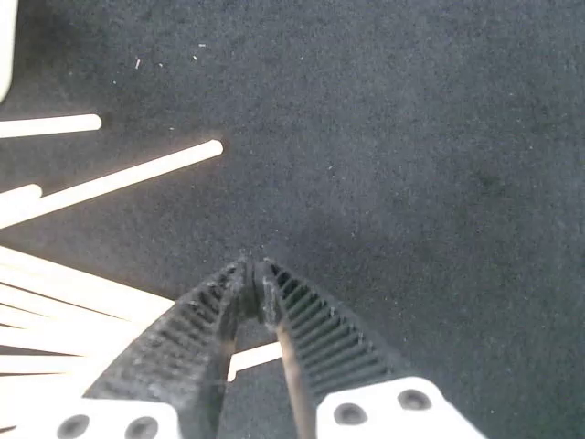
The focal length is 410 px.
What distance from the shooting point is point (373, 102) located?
16.4 cm

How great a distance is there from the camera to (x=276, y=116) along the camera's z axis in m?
0.162

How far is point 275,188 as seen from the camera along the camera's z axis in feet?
0.523

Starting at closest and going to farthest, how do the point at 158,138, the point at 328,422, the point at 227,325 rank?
the point at 328,422 → the point at 227,325 → the point at 158,138

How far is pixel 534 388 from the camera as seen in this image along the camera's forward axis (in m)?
0.156

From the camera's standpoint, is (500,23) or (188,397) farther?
(500,23)

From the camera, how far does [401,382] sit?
0.269ft

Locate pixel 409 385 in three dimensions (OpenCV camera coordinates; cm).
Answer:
(2.4, 3.3, 8.1)

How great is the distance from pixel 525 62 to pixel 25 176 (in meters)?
0.200

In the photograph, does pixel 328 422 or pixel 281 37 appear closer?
pixel 328 422

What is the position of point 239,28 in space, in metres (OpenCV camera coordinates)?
(-0.019, -0.073, 0.165)

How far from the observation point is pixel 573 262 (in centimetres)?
16.1

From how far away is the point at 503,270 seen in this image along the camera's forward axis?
0.160 meters

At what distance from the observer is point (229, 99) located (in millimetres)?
162

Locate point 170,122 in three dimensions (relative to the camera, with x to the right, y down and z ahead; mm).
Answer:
(-45, -35, 160)

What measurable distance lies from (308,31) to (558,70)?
0.337 ft

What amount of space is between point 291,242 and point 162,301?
2.05 inches

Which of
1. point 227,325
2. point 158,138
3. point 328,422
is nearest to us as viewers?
point 328,422

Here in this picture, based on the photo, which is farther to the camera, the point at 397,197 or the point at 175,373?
the point at 397,197

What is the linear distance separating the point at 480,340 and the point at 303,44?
0.133 m

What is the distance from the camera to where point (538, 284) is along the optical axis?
160 millimetres

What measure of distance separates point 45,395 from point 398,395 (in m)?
0.131

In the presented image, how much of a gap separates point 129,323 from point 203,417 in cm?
7.8
